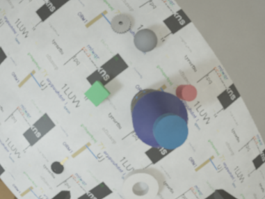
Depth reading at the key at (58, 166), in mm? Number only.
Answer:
352
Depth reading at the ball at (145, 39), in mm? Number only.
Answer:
303
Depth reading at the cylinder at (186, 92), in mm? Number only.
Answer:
310
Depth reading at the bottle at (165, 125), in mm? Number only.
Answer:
165
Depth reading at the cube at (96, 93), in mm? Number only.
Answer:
317
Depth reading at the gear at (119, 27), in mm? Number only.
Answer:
329
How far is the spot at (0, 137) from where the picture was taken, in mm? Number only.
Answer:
348
